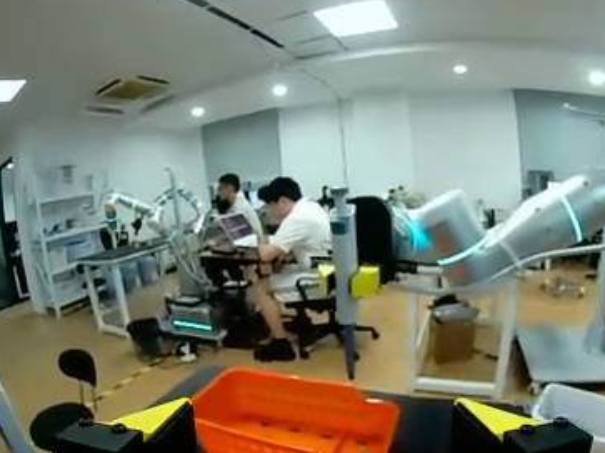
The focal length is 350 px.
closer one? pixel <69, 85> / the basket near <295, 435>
I'd say the basket near <295, 435>.
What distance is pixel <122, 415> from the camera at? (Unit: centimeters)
That's 165 cm.
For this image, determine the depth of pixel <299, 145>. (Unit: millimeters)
About 5661 mm.
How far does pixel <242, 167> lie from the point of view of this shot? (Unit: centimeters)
About 616 cm.
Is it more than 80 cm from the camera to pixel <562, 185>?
no
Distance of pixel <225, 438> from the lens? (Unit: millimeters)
407 mm, roughly.
